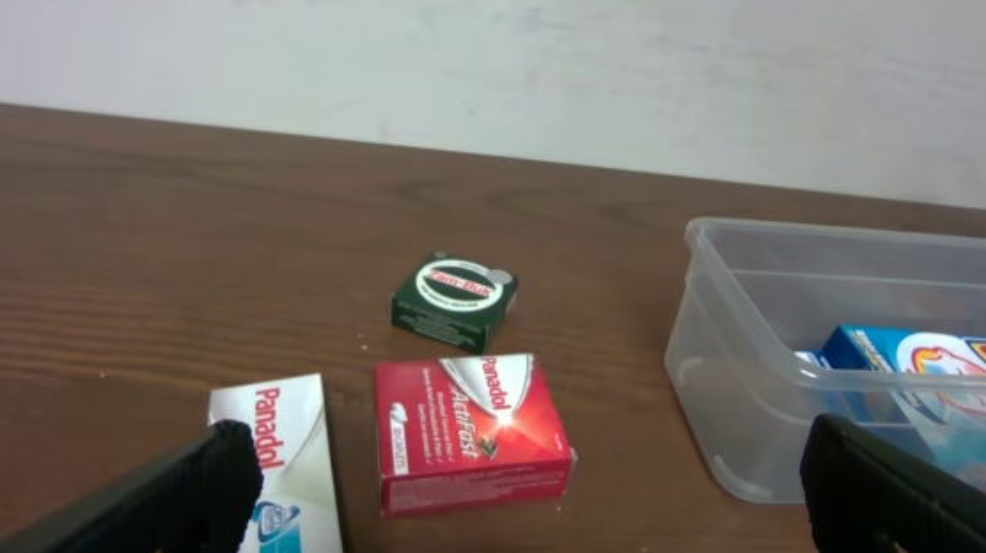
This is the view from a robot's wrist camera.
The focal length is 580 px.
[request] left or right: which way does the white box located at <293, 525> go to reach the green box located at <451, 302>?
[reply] Right
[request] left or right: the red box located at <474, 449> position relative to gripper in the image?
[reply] Left
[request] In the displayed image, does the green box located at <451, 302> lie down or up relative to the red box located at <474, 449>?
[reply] Up
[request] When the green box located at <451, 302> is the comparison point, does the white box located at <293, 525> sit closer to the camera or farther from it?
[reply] Closer
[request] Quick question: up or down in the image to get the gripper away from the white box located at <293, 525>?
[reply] Up
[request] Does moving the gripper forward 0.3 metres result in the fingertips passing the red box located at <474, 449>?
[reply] Yes
